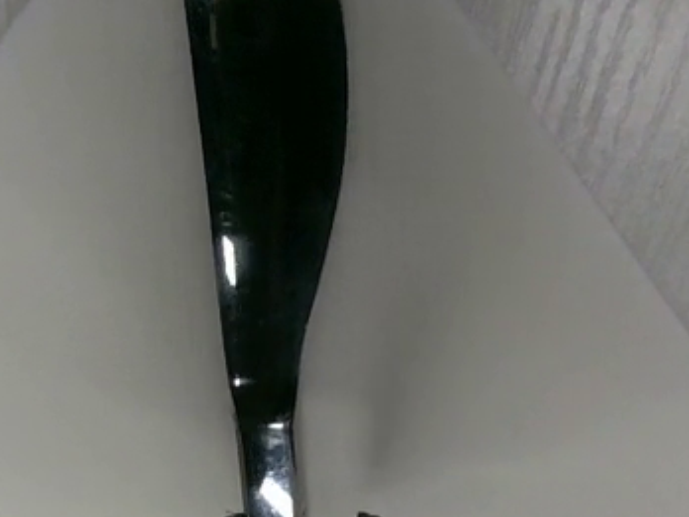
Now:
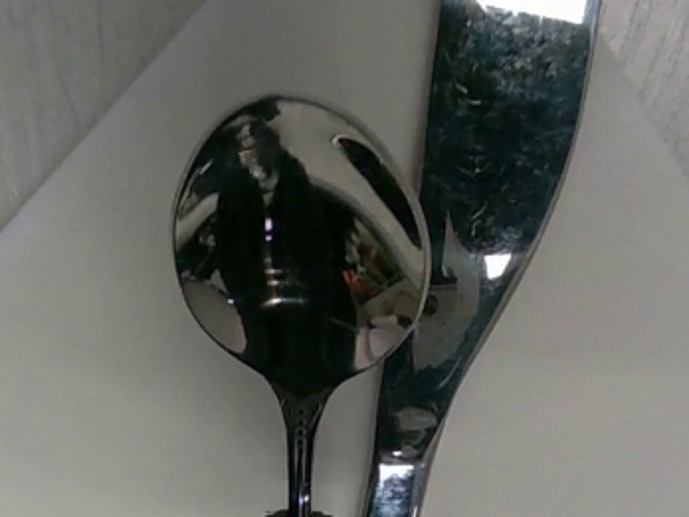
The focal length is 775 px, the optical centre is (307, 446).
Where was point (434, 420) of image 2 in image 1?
moved
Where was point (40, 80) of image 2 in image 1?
out of view
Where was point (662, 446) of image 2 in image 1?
[580, 438]
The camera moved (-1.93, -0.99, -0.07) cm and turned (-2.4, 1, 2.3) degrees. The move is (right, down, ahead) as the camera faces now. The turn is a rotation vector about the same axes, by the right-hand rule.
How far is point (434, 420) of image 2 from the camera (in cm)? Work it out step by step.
Same point in image 1: it moved, so can't triangulate
Estimated depth: about 14.8 cm
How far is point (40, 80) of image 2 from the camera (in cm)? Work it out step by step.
Same point in image 1: out of view, so can't triangulate
Estimated depth: about 11.3 cm
